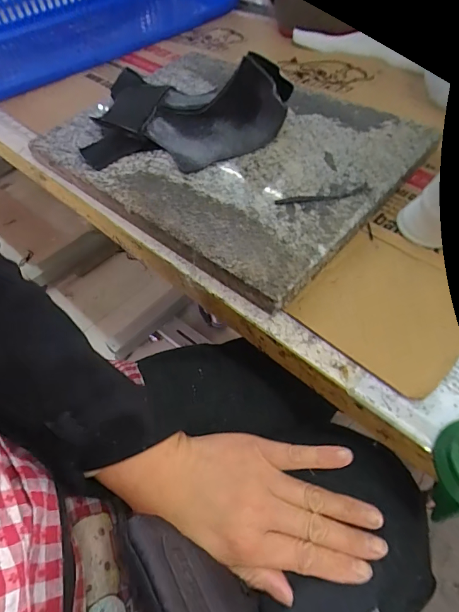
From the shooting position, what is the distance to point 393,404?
280 mm

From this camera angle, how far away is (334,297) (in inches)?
13.30

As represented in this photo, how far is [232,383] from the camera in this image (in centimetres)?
42.2

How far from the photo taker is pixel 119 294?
132.5 cm

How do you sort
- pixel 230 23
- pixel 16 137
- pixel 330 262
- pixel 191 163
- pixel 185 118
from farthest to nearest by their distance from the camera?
pixel 230 23 > pixel 16 137 > pixel 185 118 > pixel 191 163 > pixel 330 262

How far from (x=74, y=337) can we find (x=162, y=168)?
231 millimetres

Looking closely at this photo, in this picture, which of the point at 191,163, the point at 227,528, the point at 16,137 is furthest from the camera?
the point at 16,137

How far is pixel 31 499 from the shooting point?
0.22m

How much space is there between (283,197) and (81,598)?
353 mm

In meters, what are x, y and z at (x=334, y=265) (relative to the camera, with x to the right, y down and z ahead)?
(0.097, -0.037, 0.358)

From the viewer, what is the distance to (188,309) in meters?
1.21

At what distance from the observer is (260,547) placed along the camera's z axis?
253 millimetres

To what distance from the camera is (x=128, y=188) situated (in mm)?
414

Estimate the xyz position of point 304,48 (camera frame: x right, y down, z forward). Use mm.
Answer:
(130, -443, 667)

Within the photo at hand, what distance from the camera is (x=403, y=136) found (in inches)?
16.79

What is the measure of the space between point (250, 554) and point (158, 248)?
0.28m

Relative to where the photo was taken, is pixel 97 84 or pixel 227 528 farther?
pixel 97 84

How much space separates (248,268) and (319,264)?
6.4 cm

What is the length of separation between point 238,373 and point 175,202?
0.19m

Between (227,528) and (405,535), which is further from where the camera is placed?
(405,535)

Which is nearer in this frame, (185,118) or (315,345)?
(315,345)

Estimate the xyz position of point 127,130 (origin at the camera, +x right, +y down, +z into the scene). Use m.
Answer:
(-0.120, -0.204, 0.451)

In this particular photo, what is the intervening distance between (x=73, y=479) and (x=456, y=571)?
0.93 m
